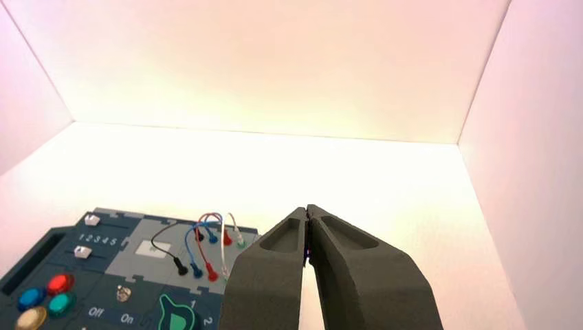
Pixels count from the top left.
- depth of the spot at pixel (92, 124)
Measure in mm.
- About 884 mm
- I'd like to know the distance between the spot at pixel (92, 139) and the spot at pixel (568, 292). Measure in mm.
- About 1032 mm
- What's the depth of the spot at pixel (92, 139) in this frame? Measure in mm.
- About 826 mm
- Length of the straight line joining the spot at pixel (469, 254) and the spot at pixel (474, 153)? Measure in mm.
- About 228 mm
